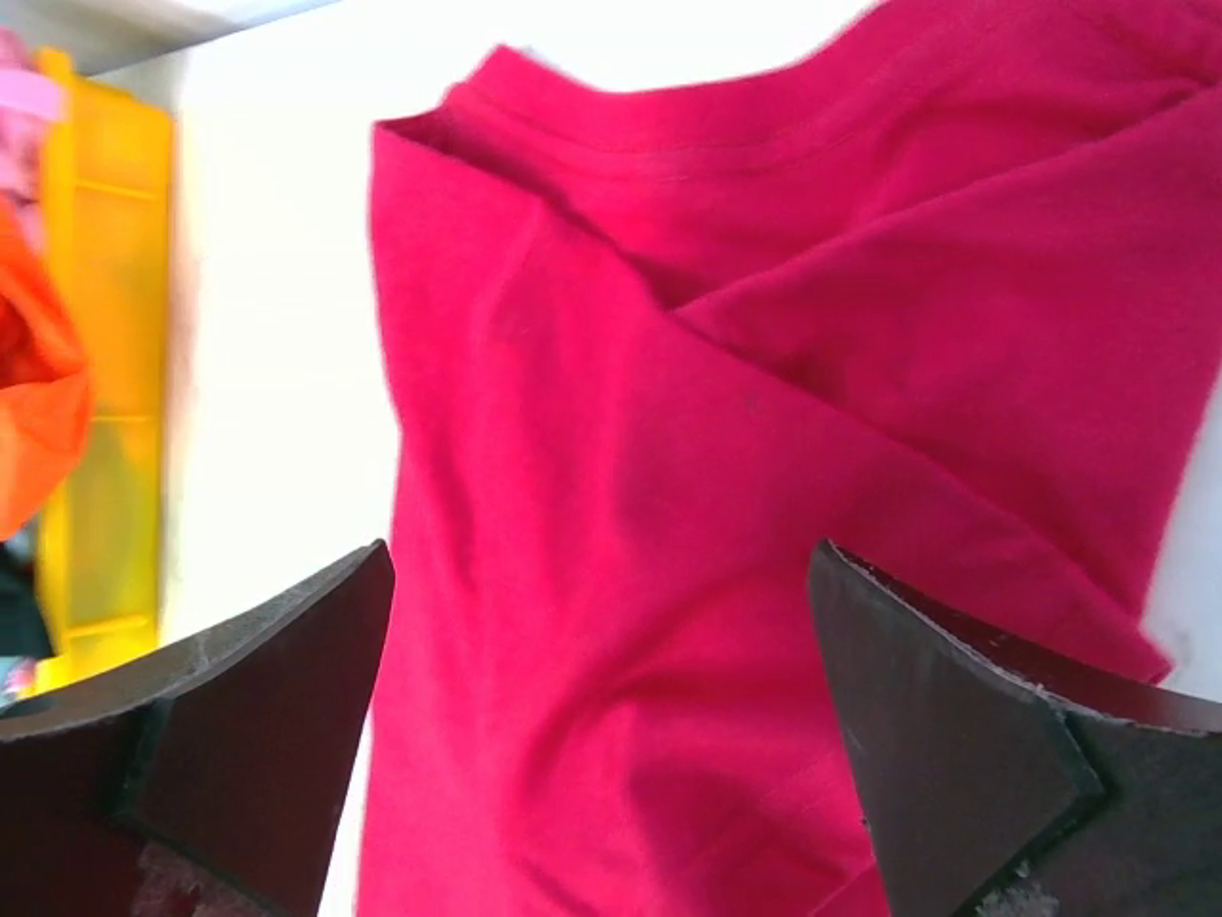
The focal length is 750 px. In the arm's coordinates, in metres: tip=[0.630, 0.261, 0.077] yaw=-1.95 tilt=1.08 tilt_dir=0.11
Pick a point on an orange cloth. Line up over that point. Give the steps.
Orange cloth: pixel (44, 373)
Going straight down, the gripper lands at: (718, 549)
Offset right in the image: about -0.337 m
Offset up in the image: about 0.069 m
Image right, in the arm's axes = (cos(yaw), sin(yaw)) = (cos(-1.95), sin(-1.95)) = (-0.370, -0.929)
Image up, in the arm's axes = (-sin(yaw), cos(yaw)) = (0.929, -0.370)
Move = offset right * image right + offset up * image up = -0.337 * (-0.370, -0.929) + 0.069 * (0.929, -0.370) = (0.189, 0.288) m
Target = tip + move = (0.630, 0.261) + (0.189, 0.288) = (0.819, 0.549) m
Distance to move = sqrt(0.189^2 + 0.288^2) = 0.344 m
Lined up before moving (within 0.02 m)? 0.344 >= 0.02, so no
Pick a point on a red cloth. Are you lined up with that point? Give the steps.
Red cloth: pixel (881, 295)
Going straight down, the gripper lands at: (718, 549)
Offset right in the image: about 0.042 m
Offset up in the image: about 0.054 m
Image right, in the arm's axes = (cos(yaw), sin(yaw)) = (cos(-1.95), sin(-1.95)) = (-0.370, -0.929)
Image up, in the arm's axes = (-sin(yaw), cos(yaw)) = (0.929, -0.370)
Move = offset right * image right + offset up * image up = 0.042 * (-0.370, -0.929) + 0.054 * (0.929, -0.370) = (0.035, -0.059) m
Target = tip + move = (0.630, 0.261) + (0.035, -0.059) = (0.665, 0.202) m
Distance to move = sqrt(0.035^2 + (-0.059)^2) = 0.069 m
Lined up (within 0.02 m)? 0.069 >= 0.02, so no
